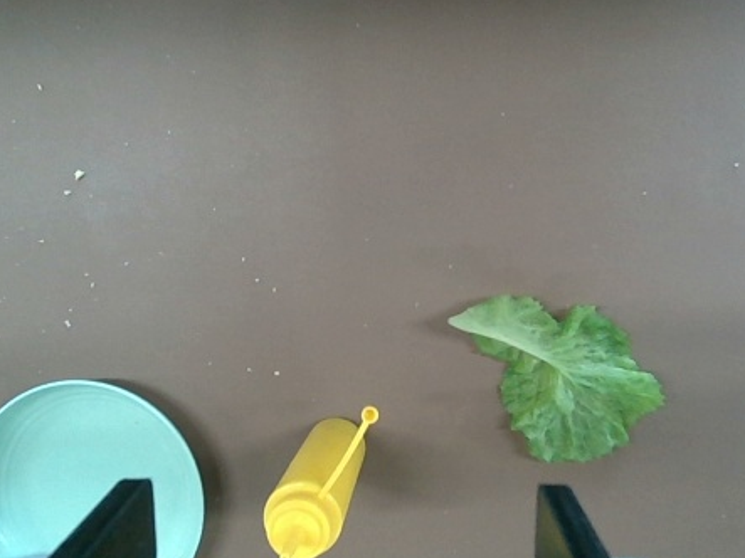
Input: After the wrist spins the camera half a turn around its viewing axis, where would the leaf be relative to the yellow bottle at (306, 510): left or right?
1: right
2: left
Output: 2
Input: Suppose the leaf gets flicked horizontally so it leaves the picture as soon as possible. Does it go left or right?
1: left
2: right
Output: 2
